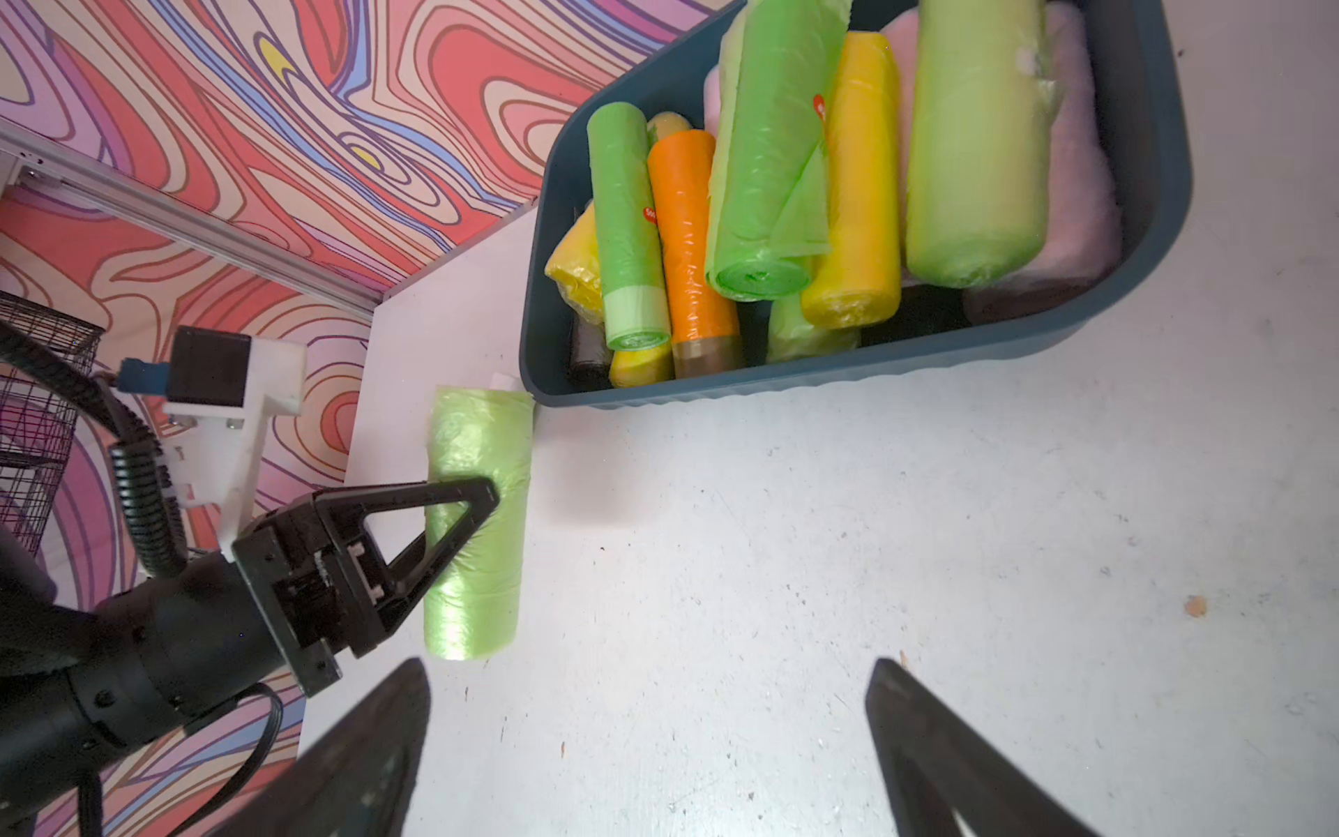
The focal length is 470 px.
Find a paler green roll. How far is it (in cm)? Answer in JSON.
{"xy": [616, 129], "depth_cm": 31.2}
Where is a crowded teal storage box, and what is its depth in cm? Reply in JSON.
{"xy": [1141, 123], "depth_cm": 17.9}
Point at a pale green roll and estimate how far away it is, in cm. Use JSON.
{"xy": [983, 117], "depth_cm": 19.0}
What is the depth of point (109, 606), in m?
0.188
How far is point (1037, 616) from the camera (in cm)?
21.2
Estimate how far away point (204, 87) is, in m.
0.463
